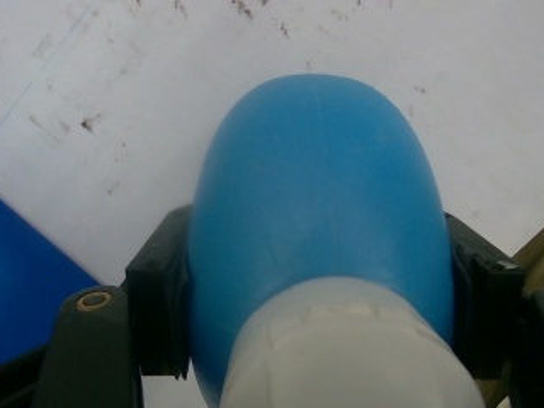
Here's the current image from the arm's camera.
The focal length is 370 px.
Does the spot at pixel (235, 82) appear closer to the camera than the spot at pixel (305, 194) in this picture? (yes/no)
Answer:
No
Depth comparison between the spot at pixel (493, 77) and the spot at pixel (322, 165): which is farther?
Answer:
The spot at pixel (493, 77)
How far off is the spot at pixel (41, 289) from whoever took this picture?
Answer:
Approximately 20.3 centimetres
